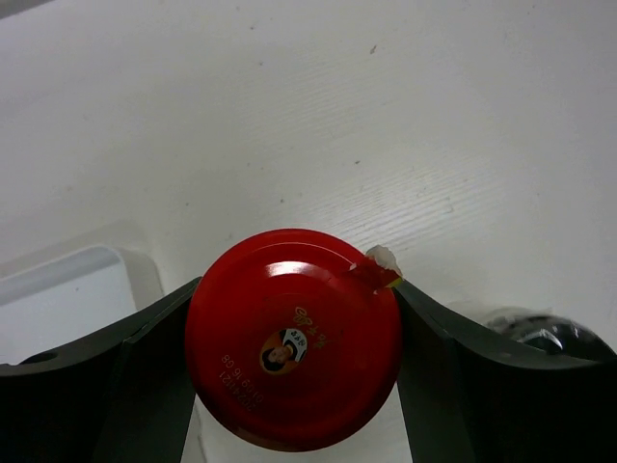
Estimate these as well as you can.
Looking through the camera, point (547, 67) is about 27.8 cm away.
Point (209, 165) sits 28.2 cm from the camera.
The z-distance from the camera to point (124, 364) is 8.0 cm.
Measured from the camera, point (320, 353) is 10.2 cm away.
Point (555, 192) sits 26.4 cm from the camera.
